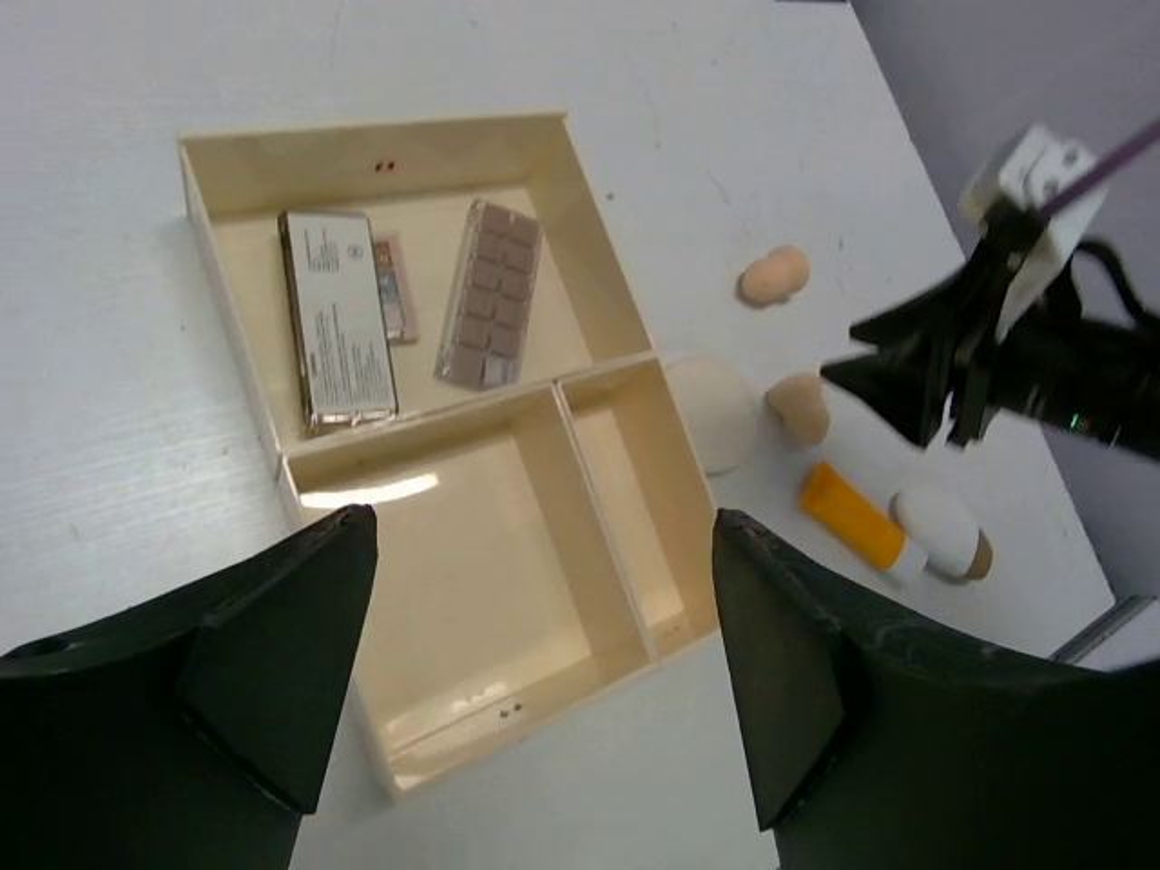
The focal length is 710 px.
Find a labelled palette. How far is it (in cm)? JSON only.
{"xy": [336, 318], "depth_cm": 40.2}
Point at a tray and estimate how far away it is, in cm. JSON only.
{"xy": [454, 580], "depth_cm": 41.8}
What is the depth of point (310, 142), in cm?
38.1
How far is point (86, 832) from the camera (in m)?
0.065
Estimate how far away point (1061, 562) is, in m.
0.658
